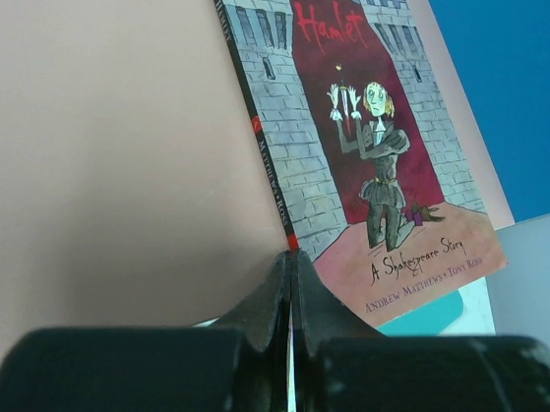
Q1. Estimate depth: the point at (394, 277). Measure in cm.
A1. Its depth is about 17.1 centimeters.

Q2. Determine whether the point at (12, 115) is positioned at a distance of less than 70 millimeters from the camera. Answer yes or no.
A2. no

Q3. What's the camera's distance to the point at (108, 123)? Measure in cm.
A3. It's about 13.6 centimeters away.

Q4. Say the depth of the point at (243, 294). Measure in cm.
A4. The camera is 14.2 centimeters from the point at (243, 294).

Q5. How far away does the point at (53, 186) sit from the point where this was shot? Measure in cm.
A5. Its depth is about 12.1 centimeters.

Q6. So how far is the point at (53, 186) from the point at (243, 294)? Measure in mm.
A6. Straight line: 71 millimeters.

